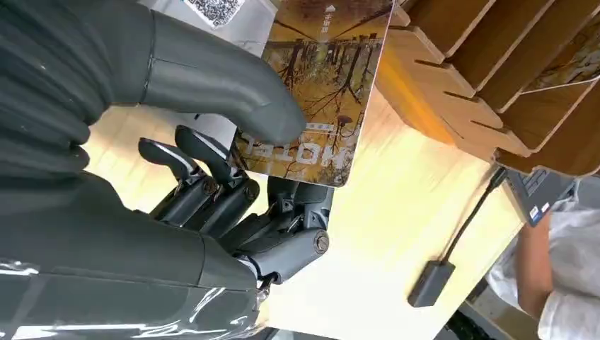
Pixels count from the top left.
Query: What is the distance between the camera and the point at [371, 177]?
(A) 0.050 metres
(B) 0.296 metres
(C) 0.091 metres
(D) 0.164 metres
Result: B
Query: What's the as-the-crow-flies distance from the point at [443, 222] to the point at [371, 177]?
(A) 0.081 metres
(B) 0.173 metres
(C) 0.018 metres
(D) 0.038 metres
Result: B
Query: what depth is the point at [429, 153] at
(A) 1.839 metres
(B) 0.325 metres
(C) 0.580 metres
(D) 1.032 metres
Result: B
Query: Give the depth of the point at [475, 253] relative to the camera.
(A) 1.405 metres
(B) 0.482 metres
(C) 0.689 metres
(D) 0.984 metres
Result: B
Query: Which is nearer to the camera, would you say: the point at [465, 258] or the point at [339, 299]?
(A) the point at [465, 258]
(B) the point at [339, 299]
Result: B
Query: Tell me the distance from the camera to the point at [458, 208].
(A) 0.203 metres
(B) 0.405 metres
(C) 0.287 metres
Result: B
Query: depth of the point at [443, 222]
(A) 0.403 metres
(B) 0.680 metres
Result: A
